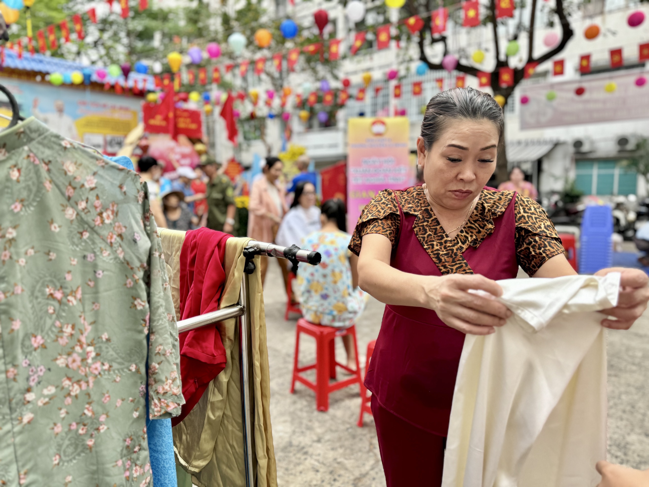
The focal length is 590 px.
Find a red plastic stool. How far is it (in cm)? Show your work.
Location: (323, 362)
Edges: (320, 325), (326, 410)
Size in pixels = √((326 − 320)² + (410 − 325)²) = 85 px
Physical size ≈ 48.6 cm
Distance from the camera = focal length × physical size ÷ size in pixels = 590 × 48.6 ÷ 85 = 337.3 cm
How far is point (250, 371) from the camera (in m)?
1.970
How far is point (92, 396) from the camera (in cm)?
155.2
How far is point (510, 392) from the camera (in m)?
1.543
